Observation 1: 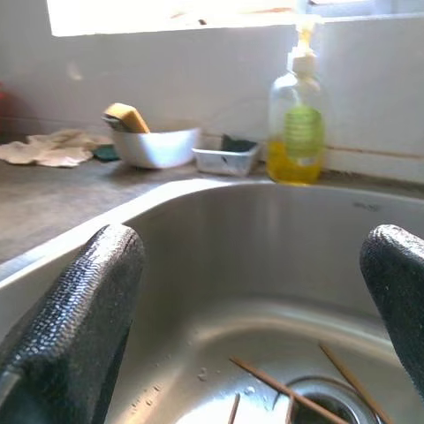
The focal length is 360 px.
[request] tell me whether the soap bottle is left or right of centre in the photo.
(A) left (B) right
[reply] (B) right
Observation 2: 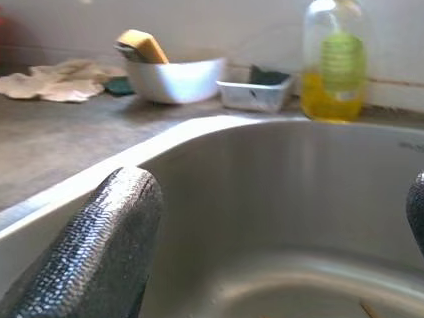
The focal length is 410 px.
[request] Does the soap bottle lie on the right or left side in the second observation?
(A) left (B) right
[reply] (B) right
